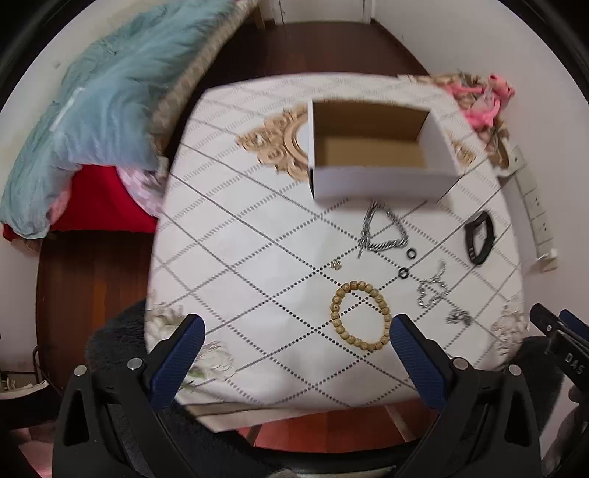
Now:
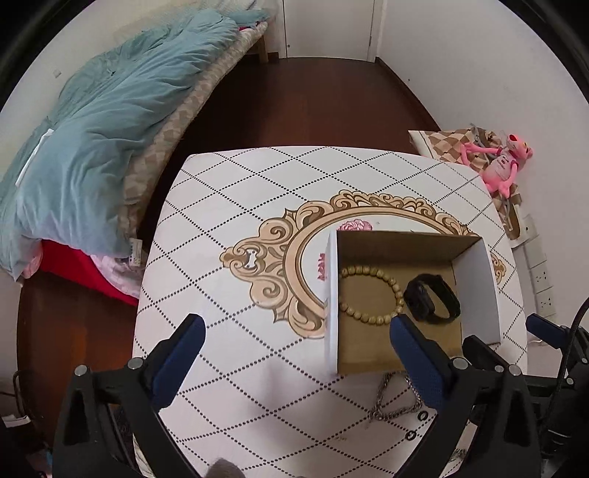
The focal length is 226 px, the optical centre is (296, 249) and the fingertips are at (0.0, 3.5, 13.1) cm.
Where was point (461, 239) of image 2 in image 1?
[416, 112]
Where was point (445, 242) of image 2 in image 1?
[404, 116]
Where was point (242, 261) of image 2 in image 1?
[252, 141]
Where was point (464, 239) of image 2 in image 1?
[418, 112]
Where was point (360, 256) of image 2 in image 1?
[338, 127]
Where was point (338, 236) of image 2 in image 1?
[314, 107]
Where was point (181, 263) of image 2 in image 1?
[204, 150]
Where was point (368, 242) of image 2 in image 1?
[338, 112]
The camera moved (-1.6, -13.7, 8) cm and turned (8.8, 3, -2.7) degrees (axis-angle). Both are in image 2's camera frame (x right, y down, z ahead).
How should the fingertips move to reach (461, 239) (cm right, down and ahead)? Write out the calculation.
Same point in image 1: (416, 112)
Lens distortion: too large to triangulate
Depth ≈ 19.5 cm
Right of the camera ≈ 17.8 cm
Down from the camera ≈ -1.1 cm
Offset = (right, down, depth) - fingertips = (17.8, -1.1, 19.5) - (0.0, 3.5, 13.1) = (17.8, -4.6, 6.4) cm
Between the fingers? no
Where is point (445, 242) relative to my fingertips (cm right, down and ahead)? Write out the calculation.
Same point in image 1: (404, 116)
Lens distortion: too large to triangulate
Depth ≈ 20.2 cm
Right of the camera ≈ 15.9 cm
Down from the camera ≈ -0.7 cm
Offset = (right, down, depth) - fingertips = (15.9, -0.7, 20.2) - (0.0, 3.5, 13.1) = (15.9, -4.2, 7.1) cm
Between the fingers? no
